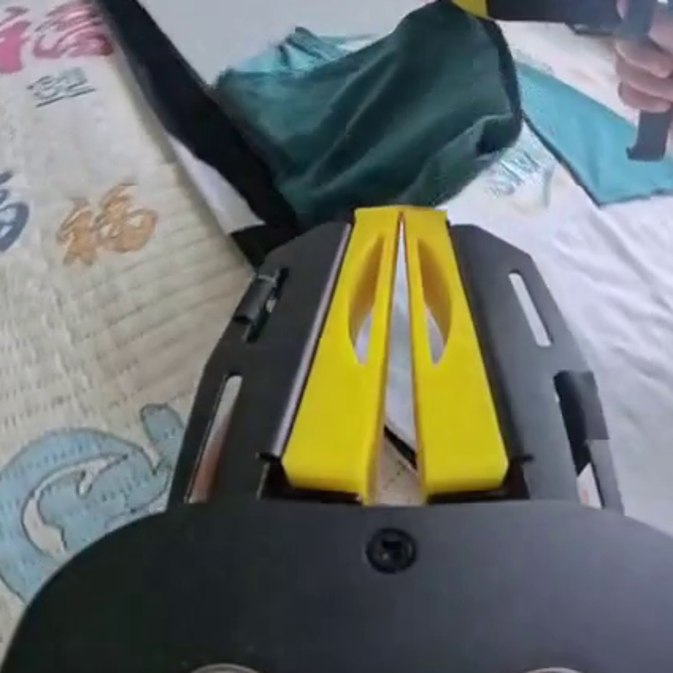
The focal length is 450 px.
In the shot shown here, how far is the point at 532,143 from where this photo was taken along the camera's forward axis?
75.7cm

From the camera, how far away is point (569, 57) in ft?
3.76

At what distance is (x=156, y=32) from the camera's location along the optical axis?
0.76 m

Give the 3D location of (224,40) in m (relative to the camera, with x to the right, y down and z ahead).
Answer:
(-0.257, -0.594, 0.784)

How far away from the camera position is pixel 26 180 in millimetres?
542

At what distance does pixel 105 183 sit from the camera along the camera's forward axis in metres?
0.56

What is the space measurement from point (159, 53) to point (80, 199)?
1.334ft

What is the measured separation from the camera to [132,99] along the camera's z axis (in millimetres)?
656

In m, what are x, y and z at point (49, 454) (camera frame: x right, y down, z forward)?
(-0.276, 0.130, 0.397)

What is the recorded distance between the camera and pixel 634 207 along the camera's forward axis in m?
0.72

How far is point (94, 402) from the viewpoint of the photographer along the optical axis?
0.43m

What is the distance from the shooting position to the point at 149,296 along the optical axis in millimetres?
498

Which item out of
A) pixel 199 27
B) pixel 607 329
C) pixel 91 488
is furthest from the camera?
pixel 199 27

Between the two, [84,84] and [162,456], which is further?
[84,84]

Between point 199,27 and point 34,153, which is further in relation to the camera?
point 199,27

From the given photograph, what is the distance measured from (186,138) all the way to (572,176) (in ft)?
2.25

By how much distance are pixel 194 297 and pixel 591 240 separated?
1.973ft

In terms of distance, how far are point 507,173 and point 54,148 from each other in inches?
29.38

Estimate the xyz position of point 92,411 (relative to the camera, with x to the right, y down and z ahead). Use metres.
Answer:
(-0.243, 0.087, 0.427)

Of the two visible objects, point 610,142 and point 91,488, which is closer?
point 91,488

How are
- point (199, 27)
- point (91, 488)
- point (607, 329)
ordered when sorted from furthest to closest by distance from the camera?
point (199, 27) > point (607, 329) > point (91, 488)

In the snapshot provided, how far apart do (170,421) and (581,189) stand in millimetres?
751

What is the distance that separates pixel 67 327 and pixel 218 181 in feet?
0.90
